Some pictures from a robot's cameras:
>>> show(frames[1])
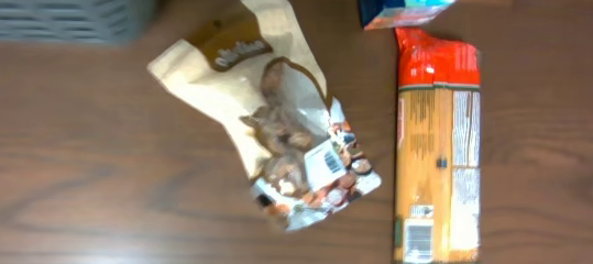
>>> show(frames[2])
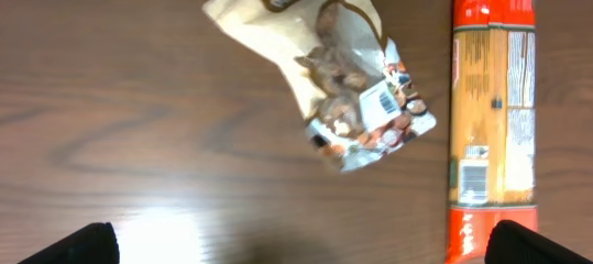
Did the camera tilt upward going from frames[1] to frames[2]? no
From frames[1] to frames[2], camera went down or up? down
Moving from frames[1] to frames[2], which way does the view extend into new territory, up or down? down
